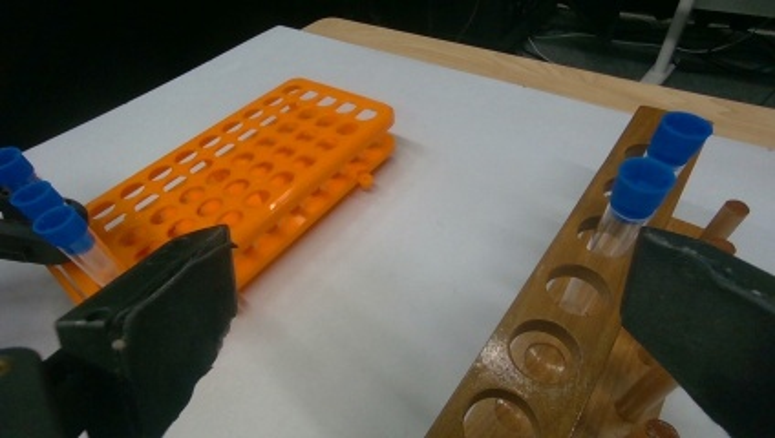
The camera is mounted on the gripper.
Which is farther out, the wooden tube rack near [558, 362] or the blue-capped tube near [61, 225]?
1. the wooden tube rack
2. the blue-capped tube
2
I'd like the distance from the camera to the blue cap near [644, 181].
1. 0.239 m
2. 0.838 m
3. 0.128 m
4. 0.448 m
3
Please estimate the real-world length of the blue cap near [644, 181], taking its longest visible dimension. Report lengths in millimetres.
21 mm
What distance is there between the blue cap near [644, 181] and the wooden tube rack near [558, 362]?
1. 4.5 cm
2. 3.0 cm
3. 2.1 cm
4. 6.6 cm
4
